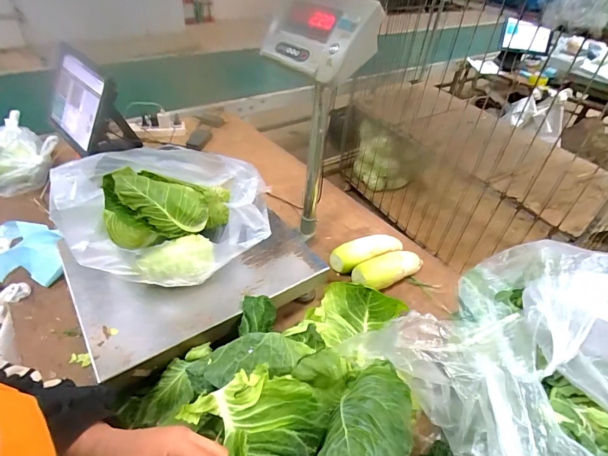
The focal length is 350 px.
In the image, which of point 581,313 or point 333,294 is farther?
point 333,294

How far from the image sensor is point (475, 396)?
49.2 centimetres

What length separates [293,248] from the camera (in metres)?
0.848

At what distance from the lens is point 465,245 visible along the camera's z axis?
6.294ft

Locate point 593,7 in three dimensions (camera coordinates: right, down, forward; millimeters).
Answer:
(862, -655, 1055)

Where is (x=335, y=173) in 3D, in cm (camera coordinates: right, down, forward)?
(22.3, -39.2, 253.3)

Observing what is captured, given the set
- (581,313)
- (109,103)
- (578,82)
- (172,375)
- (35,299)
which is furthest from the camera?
(578,82)

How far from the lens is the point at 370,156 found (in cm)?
209.6

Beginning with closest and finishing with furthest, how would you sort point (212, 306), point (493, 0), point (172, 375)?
point (172, 375) → point (212, 306) → point (493, 0)

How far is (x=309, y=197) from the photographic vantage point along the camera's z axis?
3.388 ft

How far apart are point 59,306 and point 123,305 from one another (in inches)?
8.59

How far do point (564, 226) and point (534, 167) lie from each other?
1.054 feet

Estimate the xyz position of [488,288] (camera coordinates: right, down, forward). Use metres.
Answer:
(0.353, 0.116, 0.678)

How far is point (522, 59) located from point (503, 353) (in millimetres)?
2503

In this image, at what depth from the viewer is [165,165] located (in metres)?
0.705

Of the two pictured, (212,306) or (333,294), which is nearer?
(212,306)

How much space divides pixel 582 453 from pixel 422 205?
169.4cm

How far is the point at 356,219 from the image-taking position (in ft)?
3.776

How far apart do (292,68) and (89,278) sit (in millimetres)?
596

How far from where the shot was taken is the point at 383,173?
2.094 meters

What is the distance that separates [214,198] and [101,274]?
28.8 cm

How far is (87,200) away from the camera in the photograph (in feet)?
1.749
